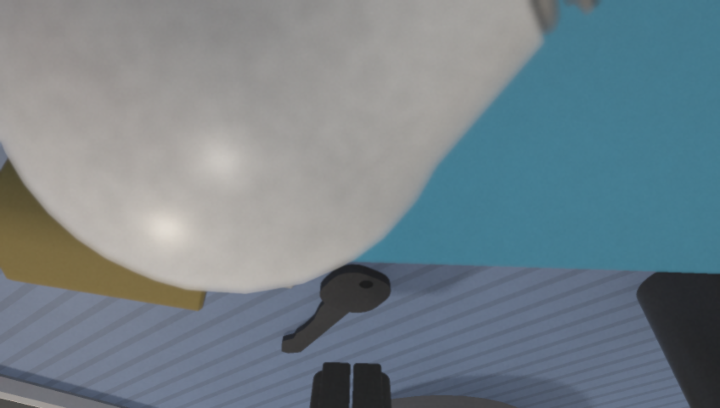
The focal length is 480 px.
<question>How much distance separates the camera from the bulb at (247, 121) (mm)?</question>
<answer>about 18mm</answer>
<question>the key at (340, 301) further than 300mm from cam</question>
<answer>no</answer>
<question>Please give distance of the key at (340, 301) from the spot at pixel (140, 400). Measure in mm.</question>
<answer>about 115mm</answer>
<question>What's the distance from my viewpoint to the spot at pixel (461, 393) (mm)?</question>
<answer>about 196mm</answer>
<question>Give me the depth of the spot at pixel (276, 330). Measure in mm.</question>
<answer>about 158mm</answer>
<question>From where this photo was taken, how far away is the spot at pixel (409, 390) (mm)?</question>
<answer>about 193mm</answer>
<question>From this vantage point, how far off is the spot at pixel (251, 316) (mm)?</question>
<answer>about 152mm</answer>
